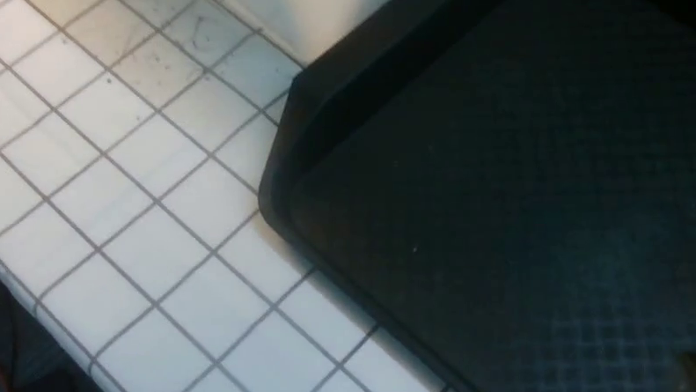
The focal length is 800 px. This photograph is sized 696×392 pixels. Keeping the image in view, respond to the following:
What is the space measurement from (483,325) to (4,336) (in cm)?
100.3

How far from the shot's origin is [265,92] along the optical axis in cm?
47.9

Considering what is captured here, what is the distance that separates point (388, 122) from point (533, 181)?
0.089m

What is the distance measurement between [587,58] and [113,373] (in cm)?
30.8

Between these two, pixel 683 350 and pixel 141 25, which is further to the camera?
pixel 141 25

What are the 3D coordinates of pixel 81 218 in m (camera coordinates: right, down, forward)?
(-0.146, 0.012, 0.456)

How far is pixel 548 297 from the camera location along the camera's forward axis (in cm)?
39.3

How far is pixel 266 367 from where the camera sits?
402 millimetres

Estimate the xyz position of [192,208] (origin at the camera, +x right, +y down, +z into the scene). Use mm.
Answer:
(-85, 7, 449)

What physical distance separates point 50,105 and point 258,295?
0.183 metres

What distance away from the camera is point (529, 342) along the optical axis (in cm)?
38.4

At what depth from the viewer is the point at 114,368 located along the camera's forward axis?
413 mm

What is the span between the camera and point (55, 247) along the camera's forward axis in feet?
1.474

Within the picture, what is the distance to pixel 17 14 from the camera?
1.741 ft

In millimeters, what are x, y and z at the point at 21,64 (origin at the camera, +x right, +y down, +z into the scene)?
(-199, -80, 511)

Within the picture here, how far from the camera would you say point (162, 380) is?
1.334 feet

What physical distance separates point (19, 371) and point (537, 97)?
3.219 feet

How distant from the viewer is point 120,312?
1.399 feet

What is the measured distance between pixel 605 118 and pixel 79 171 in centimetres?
29.9
